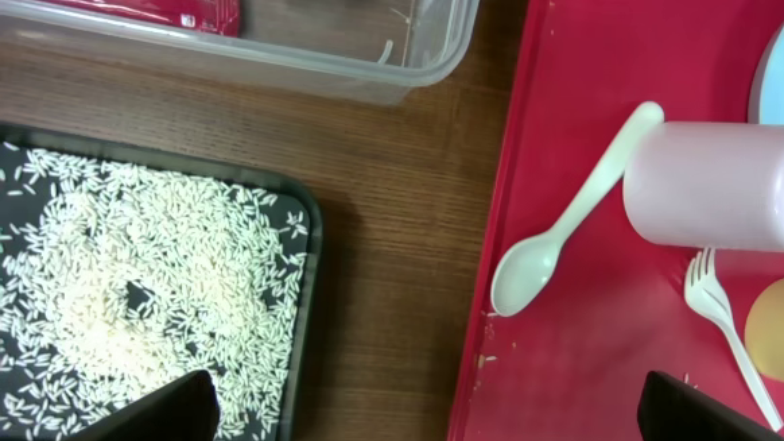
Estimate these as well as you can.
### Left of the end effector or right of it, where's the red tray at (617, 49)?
Right.

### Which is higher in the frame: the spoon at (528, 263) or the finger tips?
The spoon at (528, 263).

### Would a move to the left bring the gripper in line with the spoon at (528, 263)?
No.

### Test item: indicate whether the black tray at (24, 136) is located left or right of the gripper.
Left.

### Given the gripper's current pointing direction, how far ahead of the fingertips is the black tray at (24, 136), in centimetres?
13.9 centimetres.

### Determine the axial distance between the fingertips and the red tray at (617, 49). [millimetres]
219 millimetres.

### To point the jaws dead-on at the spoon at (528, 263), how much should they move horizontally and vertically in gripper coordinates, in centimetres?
Right: 5.8 centimetres and down: 5.6 centimetres.

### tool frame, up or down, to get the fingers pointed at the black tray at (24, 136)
Up.

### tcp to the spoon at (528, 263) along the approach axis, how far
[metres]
0.157 metres.

